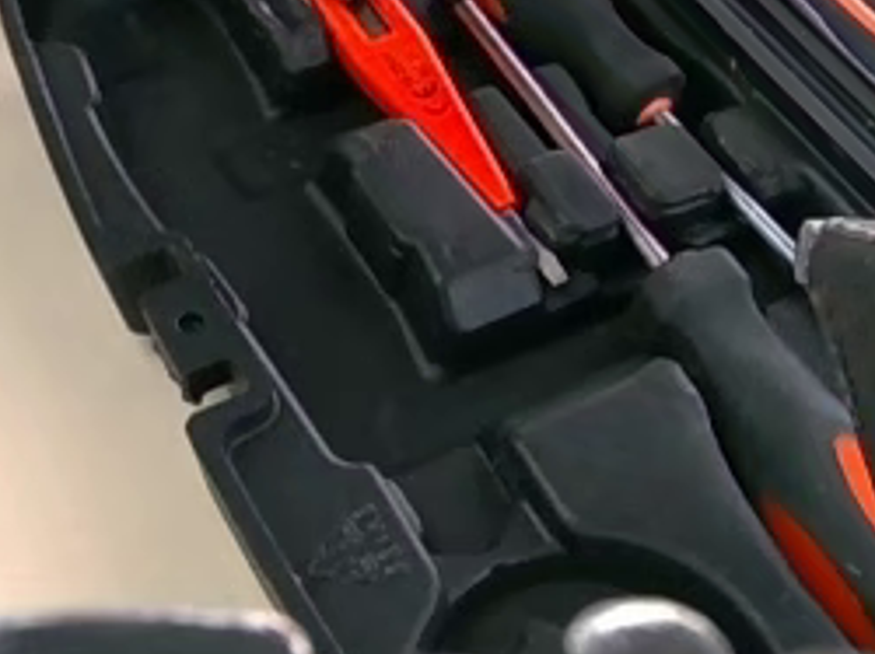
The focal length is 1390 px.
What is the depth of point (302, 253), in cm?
28.1
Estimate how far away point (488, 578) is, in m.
0.220
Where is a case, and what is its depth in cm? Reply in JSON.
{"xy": [456, 452], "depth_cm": 24.4}
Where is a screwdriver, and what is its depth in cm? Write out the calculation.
Pixel: (782, 431)
Edges: (660, 339), (746, 286)
Size in the image = sqrt((746 - 660)**2 + (339 - 286)**2) = 101 px
Actual size ~ 1.8 cm
Depth = focal length * actual size / size in the image = 1390 * 1.8 / 101 = 24.8 cm
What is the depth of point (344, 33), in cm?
30.1
